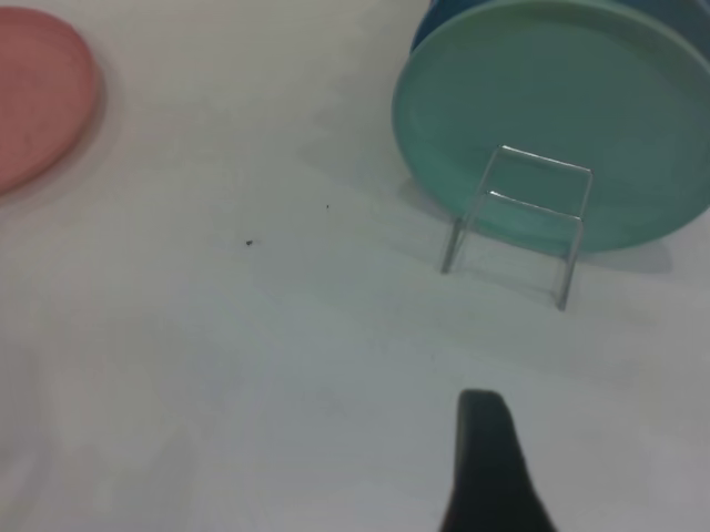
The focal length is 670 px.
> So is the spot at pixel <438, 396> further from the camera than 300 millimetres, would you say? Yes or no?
Yes.
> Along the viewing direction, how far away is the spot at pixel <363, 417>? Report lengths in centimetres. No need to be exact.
44 centimetres.
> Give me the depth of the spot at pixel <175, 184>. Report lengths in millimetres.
536 millimetres.
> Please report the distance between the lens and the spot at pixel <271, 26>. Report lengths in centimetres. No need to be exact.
62 centimetres.
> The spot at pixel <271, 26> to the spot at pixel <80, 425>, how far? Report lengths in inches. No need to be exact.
15 inches.
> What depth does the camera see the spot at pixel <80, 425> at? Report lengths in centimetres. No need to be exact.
45 centimetres.
